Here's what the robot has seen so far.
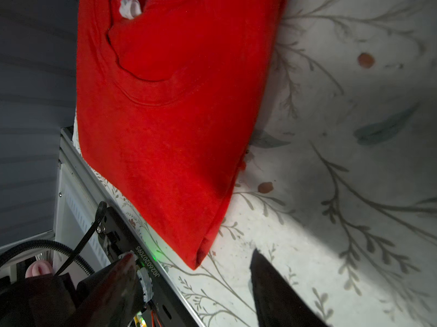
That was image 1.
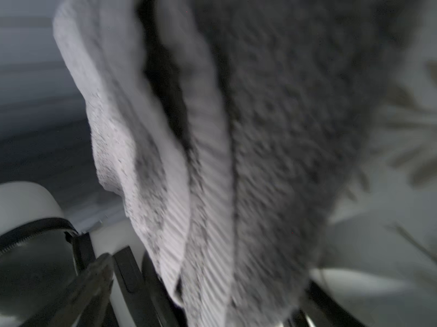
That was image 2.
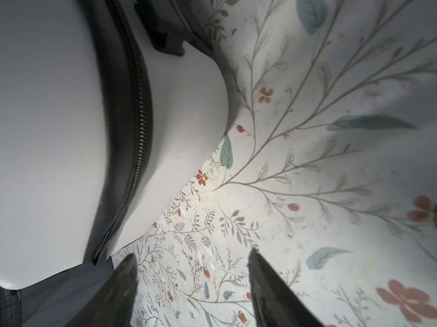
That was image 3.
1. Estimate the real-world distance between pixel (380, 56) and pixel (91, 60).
134 mm
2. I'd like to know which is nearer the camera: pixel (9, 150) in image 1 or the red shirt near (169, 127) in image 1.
the red shirt near (169, 127) in image 1
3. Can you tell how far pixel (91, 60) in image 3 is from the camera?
68 mm
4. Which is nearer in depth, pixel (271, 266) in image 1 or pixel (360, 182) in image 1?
pixel (271, 266) in image 1
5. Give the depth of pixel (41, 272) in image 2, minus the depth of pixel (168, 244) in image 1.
83 mm
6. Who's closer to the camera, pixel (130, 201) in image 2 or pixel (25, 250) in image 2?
pixel (130, 201) in image 2
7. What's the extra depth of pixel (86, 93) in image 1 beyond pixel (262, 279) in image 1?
123 mm
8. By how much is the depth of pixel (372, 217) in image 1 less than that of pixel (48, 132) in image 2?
207 mm
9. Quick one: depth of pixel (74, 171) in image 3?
79 mm
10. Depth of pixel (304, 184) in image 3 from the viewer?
135 mm
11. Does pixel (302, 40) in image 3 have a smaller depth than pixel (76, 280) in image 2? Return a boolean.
false
